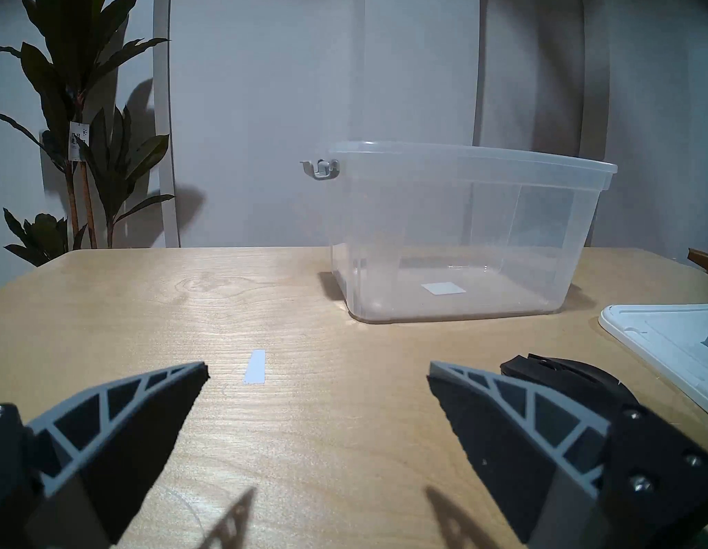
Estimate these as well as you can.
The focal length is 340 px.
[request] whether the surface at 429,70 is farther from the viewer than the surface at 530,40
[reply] No.
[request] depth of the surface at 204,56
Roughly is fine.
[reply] 1.3 m.
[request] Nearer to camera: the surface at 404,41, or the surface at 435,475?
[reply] The surface at 435,475.
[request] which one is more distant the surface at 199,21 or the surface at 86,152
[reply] The surface at 199,21.
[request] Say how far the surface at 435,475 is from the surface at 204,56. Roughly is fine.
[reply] 1.7 m.
